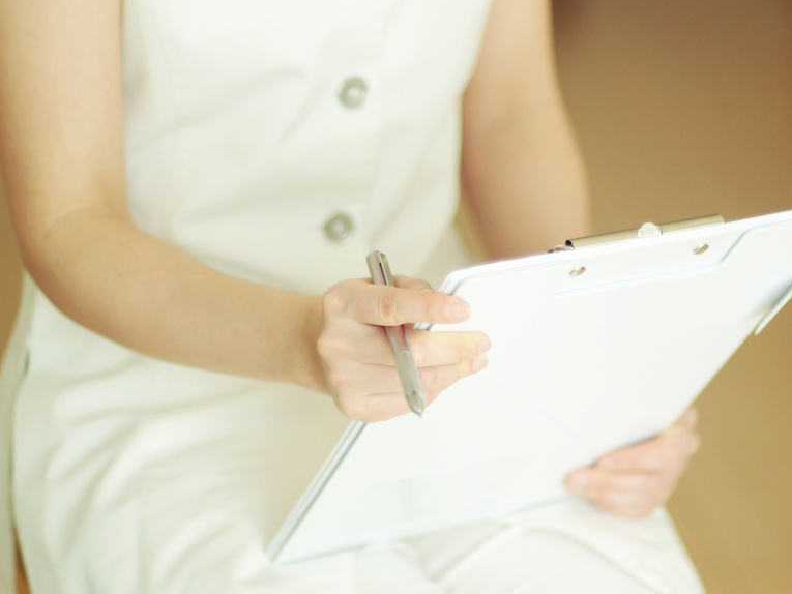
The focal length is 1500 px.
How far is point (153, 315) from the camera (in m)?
0.987
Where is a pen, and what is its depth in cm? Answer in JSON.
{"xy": [399, 338], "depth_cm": 82.5}
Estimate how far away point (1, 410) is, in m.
1.133
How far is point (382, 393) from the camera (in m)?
0.878
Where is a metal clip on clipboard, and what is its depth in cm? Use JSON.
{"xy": [641, 233], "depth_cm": 84.1}
